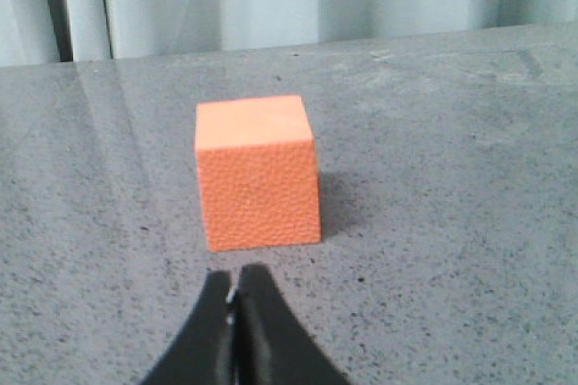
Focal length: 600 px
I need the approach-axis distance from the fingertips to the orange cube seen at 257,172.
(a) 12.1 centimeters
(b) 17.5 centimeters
(b)
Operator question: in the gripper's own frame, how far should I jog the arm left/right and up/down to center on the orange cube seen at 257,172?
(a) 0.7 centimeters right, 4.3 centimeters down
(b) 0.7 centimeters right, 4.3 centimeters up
(a)
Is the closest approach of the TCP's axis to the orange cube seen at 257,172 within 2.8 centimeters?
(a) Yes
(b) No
(b)
